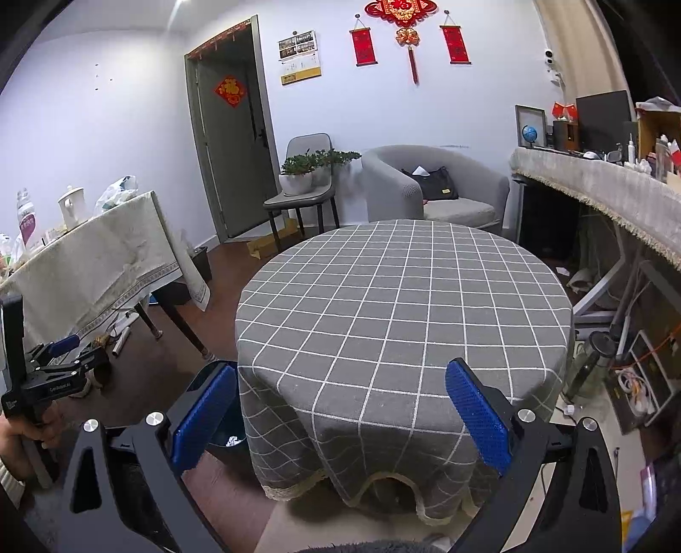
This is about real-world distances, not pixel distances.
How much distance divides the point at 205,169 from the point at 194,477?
8.083ft

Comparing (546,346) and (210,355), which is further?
(210,355)

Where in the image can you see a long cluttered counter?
(605,192)

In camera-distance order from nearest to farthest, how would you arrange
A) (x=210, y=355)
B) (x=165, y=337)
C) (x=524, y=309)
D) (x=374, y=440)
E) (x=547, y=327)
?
(x=374, y=440) < (x=547, y=327) < (x=524, y=309) < (x=210, y=355) < (x=165, y=337)

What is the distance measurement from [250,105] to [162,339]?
253.0 centimetres

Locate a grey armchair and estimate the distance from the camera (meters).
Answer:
[461,210], 1.122 meters

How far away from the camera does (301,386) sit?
218 mm

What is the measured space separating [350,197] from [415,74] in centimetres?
103.9

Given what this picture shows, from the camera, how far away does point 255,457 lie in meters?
0.32

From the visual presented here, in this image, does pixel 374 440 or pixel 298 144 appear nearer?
pixel 374 440

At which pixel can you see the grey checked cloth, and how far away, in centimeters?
[404,306], 29.9 centimeters

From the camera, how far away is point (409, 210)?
39.41 inches

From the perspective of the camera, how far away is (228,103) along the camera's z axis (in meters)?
2.03

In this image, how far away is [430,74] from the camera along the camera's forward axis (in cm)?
120.3

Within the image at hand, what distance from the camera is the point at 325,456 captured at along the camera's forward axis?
0.680 ft

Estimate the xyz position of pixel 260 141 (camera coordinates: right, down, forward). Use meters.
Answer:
(-0.893, -1.641, 2.517)

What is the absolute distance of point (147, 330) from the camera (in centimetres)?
124.8

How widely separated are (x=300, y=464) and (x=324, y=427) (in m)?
0.21

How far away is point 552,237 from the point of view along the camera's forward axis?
125.2 centimetres

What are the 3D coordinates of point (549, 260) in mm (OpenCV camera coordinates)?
(1396, -172, 1318)

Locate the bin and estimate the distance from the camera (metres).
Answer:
(228, 430), 0.623 metres
